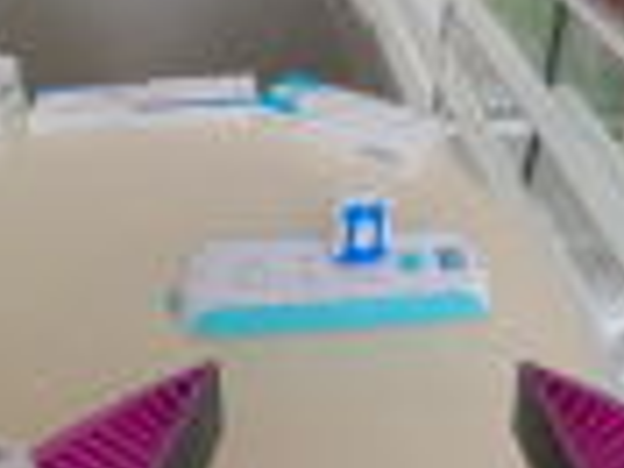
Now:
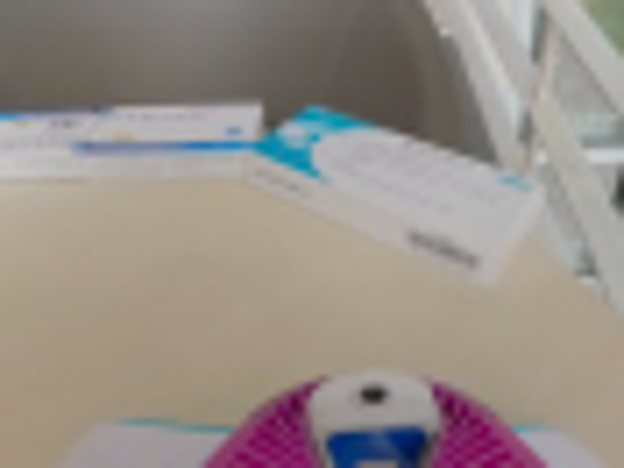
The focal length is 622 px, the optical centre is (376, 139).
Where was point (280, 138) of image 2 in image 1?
[271, 95]
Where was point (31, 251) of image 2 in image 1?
[117, 173]
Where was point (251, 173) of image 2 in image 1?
[256, 118]
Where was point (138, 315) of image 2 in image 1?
[202, 200]
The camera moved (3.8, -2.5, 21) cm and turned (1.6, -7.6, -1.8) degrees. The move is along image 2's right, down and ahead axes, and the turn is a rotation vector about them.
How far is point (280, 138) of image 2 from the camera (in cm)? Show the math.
Match in image 1: (271, 95)
Lens distortion: small
Corrected for the turn = (271, 95) rotated by (-1.6, 7.6, 1.8) degrees = (356, 111)
Disparity in x = 356 − 280 = 76 px
Pixels from centre = 356 − 376 = -20 px
Depth = (focal length × move right − pixels from centre × move ahead) / disparity = (622 × 3.8 − (-20) × 21) / 76 = (2363.6 − (-420)) / 76 = 2783.6 / 76 = 36.6 cm
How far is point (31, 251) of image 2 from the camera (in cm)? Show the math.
Match in image 1: (117, 173)
Lens distortion: too large to triangulate
Depth by eye ≈ 29.9 cm
